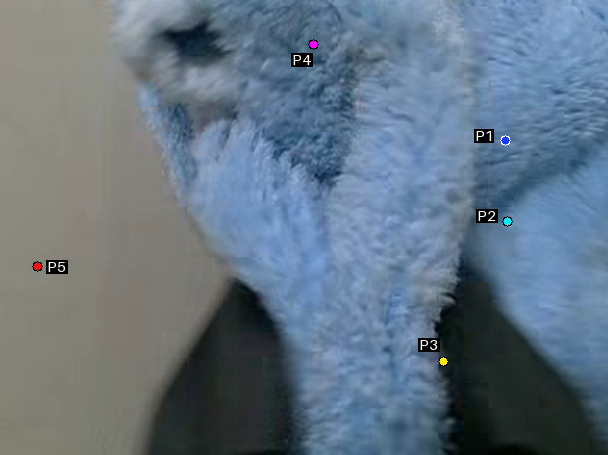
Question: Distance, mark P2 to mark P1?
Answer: Looks like 0.5 inches.

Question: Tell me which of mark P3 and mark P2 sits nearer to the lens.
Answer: Mark P3 is closer.

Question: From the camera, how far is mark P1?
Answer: Close to 3.4 inches.

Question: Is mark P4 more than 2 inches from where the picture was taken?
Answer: Yes.

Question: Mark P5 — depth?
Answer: It's roughly 4.3 inches from the lens.

